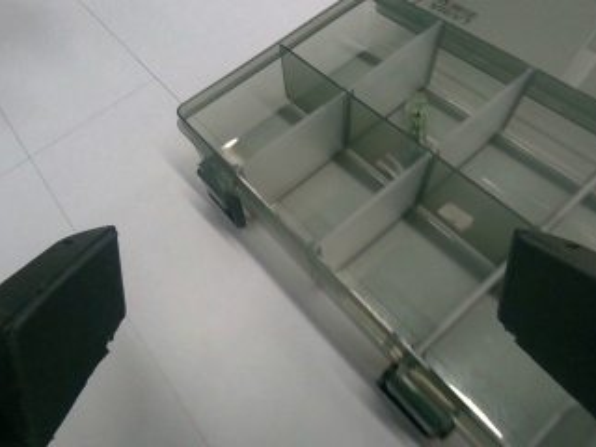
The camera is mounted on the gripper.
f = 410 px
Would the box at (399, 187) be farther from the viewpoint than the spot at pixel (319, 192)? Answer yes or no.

No.

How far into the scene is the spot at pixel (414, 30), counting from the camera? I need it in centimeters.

About 22.1 centimeters.

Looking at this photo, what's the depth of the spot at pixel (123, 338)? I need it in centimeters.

About 18.0 centimeters.

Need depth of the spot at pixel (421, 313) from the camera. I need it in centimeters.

About 17.5 centimeters.

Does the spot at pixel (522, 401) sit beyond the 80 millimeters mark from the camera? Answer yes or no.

Yes.

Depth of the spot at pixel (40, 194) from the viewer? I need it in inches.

About 8.7 inches.

